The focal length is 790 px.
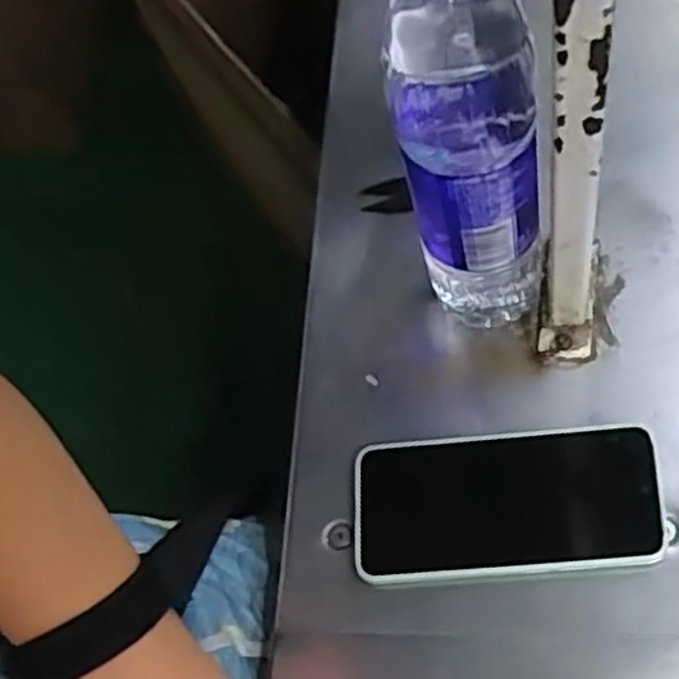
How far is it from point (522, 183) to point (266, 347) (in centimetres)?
140.9

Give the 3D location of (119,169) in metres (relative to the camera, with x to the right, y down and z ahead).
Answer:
(-0.354, -0.268, 1.552)

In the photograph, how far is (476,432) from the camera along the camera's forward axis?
424 mm

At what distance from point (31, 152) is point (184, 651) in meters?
1.36

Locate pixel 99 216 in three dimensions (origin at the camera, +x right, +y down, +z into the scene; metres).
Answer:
(-0.409, -0.197, 1.621)

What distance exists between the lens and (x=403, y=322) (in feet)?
1.57

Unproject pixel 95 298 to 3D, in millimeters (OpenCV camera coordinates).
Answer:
(-455, -57, 1727)

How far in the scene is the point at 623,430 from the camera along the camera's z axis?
39.9cm

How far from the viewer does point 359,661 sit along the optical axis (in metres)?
0.39

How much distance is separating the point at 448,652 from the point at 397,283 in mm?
222

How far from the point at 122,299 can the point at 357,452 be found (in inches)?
53.95

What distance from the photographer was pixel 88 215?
1619 mm

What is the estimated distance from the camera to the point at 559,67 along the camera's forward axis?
0.960 ft

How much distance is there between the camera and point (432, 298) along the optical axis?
0.48 m

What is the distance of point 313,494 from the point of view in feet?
1.41

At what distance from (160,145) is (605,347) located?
1.19 meters

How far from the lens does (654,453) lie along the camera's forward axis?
1.280 ft
